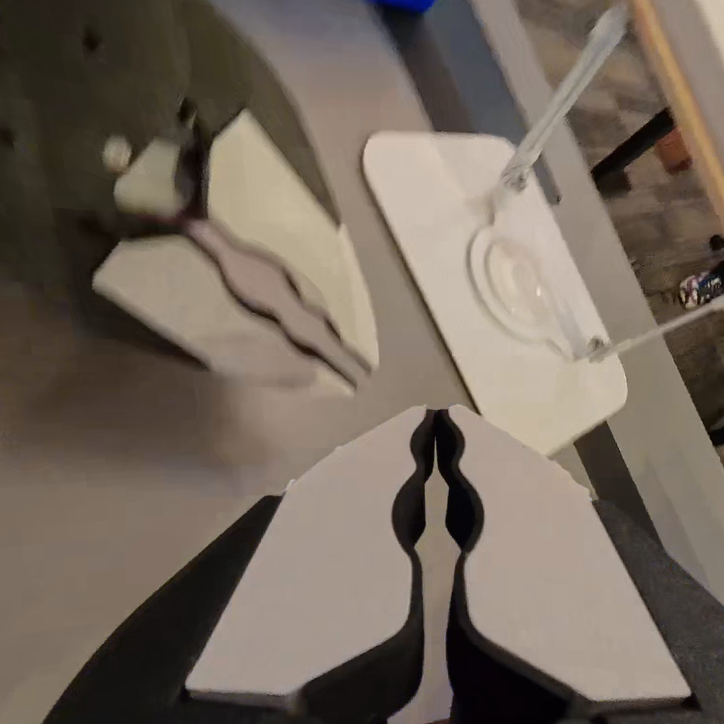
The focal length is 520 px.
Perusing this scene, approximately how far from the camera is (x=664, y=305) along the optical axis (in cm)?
196.2

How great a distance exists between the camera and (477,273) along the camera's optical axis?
0.350 metres

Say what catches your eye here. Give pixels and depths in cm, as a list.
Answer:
- white plate (542,371): 35.1 cm

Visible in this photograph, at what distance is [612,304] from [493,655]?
1.423 ft

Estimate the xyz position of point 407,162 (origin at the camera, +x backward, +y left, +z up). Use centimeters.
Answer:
(-36.4, -3.4, 12.4)

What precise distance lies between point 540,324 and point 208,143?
259 mm

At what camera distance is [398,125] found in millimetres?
381

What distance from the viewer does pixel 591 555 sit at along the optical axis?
74 millimetres

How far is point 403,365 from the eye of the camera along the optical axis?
0.991 ft

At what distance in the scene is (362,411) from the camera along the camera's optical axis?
0.277 meters

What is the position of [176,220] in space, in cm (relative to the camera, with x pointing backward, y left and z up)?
(-18.3, 5.5, 4.1)

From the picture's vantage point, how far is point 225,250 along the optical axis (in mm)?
188

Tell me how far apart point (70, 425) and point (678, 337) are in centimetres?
218.8

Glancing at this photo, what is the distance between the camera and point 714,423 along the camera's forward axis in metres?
1.838
